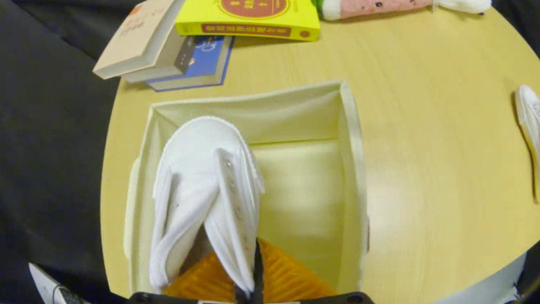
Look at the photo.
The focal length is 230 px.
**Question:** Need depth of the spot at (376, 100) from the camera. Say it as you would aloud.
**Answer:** thirty-three centimetres

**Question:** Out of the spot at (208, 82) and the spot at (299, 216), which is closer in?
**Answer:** the spot at (299, 216)

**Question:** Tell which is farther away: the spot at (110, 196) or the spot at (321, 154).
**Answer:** the spot at (110, 196)

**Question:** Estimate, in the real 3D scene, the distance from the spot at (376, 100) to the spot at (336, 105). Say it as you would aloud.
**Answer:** eighteen centimetres

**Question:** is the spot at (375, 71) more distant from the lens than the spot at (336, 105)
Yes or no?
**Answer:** yes

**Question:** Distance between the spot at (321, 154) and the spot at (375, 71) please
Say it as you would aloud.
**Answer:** nineteen centimetres

